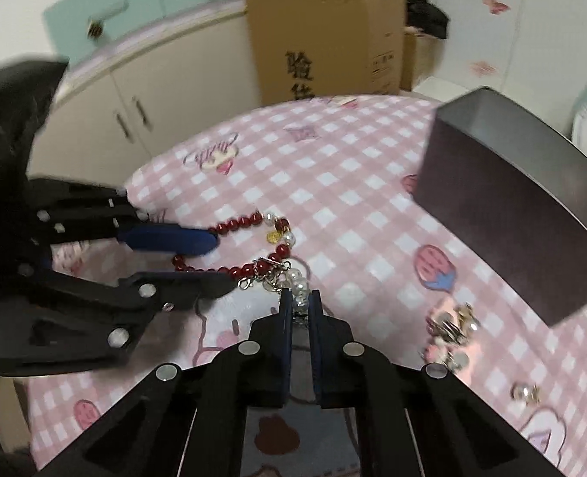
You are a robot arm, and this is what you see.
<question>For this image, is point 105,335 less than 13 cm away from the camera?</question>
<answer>Yes</answer>
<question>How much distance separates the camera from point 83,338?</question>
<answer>The camera is 6.8 cm from point 83,338.</answer>
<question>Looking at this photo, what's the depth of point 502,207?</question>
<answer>10.7 cm.</answer>
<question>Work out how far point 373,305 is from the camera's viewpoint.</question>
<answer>Depth: 12.8 cm.</answer>
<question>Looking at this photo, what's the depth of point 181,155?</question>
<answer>Depth: 21.8 cm.</answer>
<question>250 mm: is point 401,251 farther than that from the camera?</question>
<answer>No</answer>
